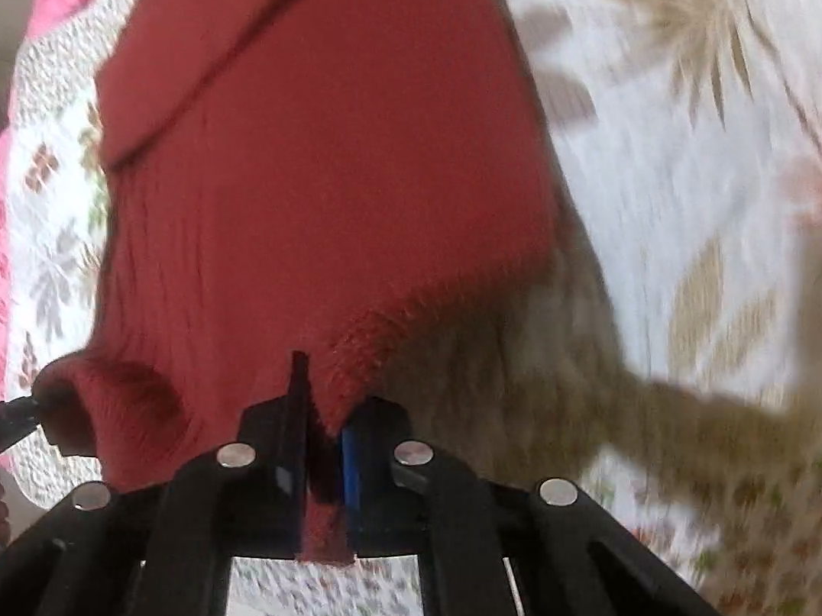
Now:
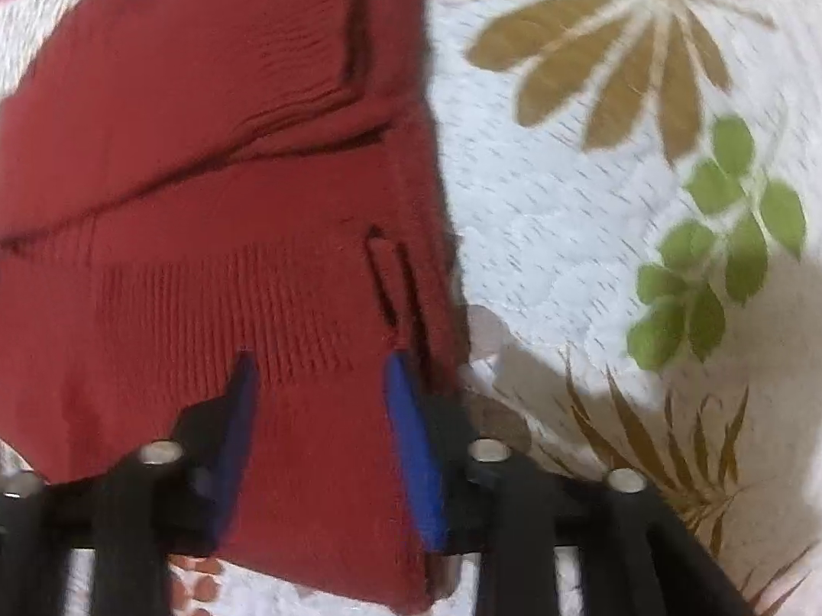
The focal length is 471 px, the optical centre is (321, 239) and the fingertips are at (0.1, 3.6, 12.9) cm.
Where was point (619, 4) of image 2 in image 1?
out of view
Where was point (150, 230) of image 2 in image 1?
[261, 69]
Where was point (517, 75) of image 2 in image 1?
out of view
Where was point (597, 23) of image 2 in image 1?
out of view
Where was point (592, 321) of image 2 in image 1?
out of view
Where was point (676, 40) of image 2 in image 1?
out of view
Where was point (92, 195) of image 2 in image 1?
[203, 63]
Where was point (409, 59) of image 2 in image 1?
out of view
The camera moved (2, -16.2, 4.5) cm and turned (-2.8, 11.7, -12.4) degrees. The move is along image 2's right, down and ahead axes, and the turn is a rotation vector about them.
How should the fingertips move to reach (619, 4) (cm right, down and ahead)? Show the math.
In image 1: out of view, so can't triangulate
Estimated depth ~ 13.5 cm
Right of the camera ~ 11.3 cm
Down from the camera ~ -8.9 cm
From the fingertips = (right, down, depth) - fingertips = (11.3, -8.9, 13.5) - (0.1, 3.6, 12.9) = (11.2, -12.5, 0.6) cm
If I closed now, would that point be between the fingertips? no
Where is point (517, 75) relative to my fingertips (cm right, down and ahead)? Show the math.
In image 1: out of view, so can't triangulate
Estimated depth ~ 16.9 cm
Right of the camera ~ 7.9 cm
Down from the camera ~ -6.6 cm
From the fingertips = (right, down, depth) - fingertips = (7.9, -6.6, 16.9) - (0.1, 3.6, 12.9) = (7.8, -10.2, 4.0) cm
If I closed now, would that point be between the fingertips? no
